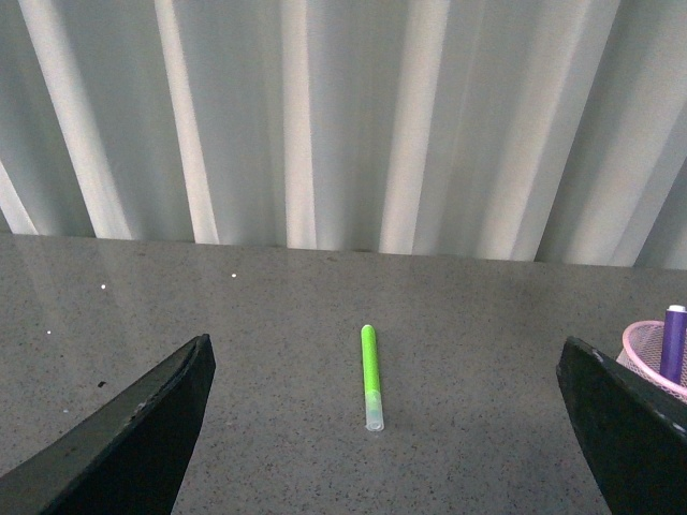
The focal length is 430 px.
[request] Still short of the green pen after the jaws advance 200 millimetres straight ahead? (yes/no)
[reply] yes
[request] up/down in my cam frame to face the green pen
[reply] It's down.
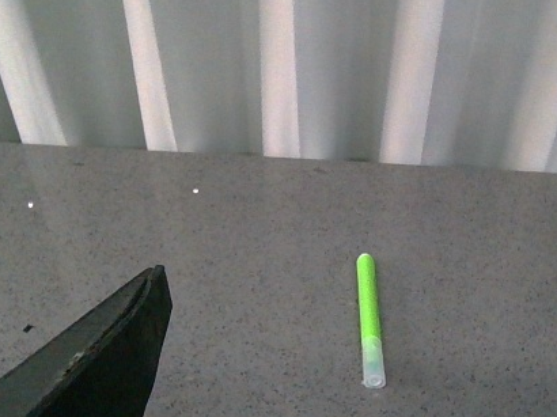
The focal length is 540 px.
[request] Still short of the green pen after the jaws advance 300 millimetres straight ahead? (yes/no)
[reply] no
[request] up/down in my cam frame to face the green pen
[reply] It's down.
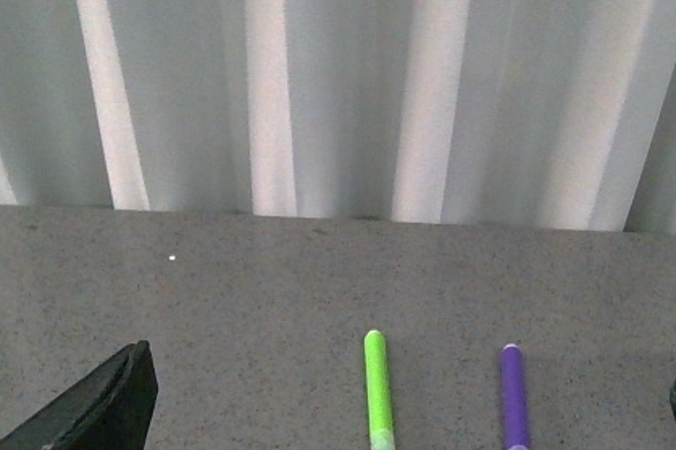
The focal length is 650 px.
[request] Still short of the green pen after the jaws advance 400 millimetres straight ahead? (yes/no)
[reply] no
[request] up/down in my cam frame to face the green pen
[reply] It's down.
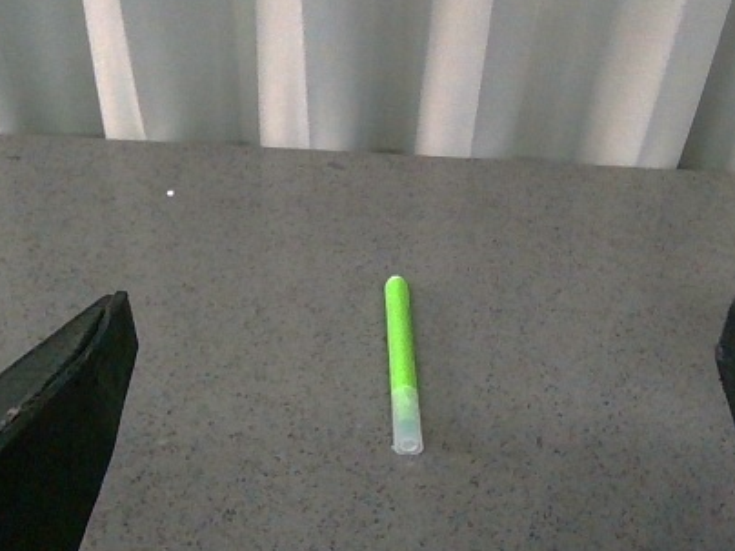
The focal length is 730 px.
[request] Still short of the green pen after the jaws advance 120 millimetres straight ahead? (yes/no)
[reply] yes
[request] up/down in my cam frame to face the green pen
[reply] It's down.
